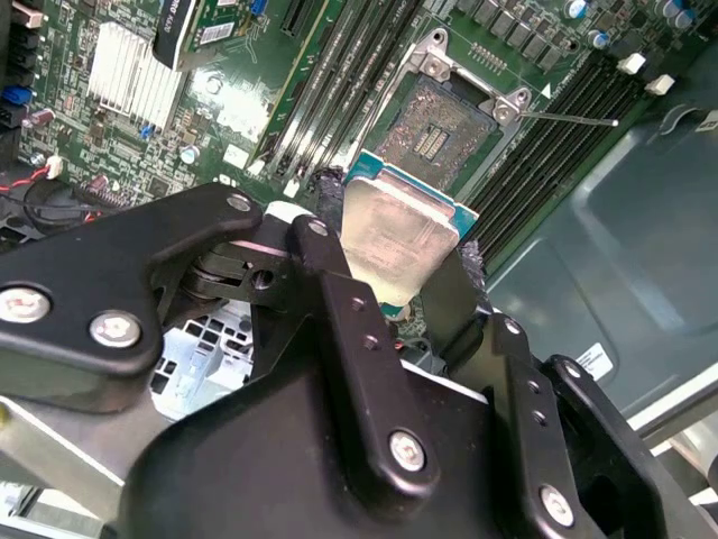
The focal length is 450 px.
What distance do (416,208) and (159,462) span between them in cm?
10.7

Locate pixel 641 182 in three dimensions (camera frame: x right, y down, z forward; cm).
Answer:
(14.7, -4.4, 22.8)

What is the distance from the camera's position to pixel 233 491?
0.173 ft

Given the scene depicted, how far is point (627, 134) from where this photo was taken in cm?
24.9

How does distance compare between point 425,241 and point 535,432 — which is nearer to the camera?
point 535,432

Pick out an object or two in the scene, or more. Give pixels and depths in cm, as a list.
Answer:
- cpu [387, 219]: 14.4 cm
- thin locking lever [567, 117]: 23.8 cm

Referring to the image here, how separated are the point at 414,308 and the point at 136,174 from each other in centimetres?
20.7

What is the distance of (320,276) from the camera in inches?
3.52

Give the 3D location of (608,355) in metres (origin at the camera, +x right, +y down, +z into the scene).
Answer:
(0.111, 0.039, 0.195)

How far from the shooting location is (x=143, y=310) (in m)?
0.066

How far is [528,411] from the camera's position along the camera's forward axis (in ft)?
0.277

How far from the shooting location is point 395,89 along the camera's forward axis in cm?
24.1

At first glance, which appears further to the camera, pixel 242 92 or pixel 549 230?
pixel 549 230

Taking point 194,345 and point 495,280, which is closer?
point 495,280

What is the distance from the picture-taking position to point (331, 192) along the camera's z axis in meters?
0.133

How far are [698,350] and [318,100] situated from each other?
207 mm

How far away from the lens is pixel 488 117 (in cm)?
24.5

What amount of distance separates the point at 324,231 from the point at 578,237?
0.192 meters
